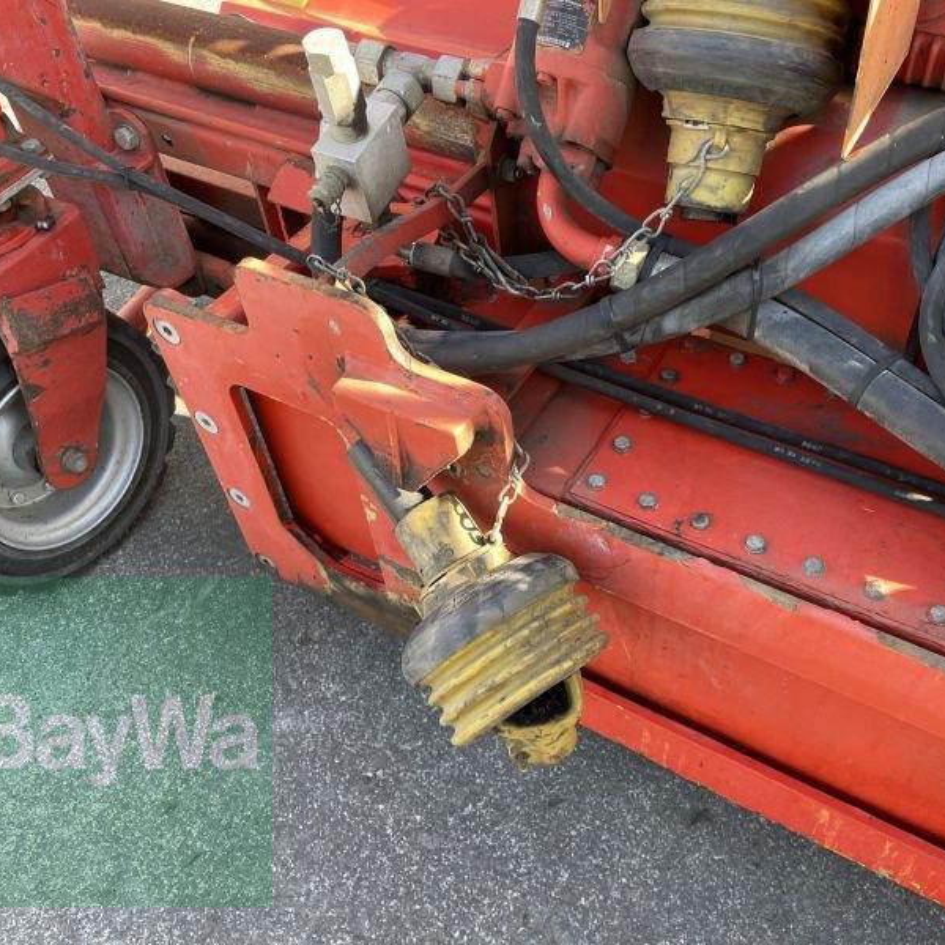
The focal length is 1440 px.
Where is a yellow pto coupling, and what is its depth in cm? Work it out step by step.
Pixel: (496, 635)
Edges: (430, 500), (556, 761)
Size in the image = sqrt((556 - 430)**2 + (761 - 500)**2) = 290 px
Actual size ~ 24.3 cm
Depth = focal length * actual size / size in the image = 1440 * 24.3 / 290 = 120.7 cm
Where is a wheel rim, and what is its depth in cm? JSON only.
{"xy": [30, 492], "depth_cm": 175.0}
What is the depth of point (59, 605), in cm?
178.8
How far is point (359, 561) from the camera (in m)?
1.63
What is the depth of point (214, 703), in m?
1.69
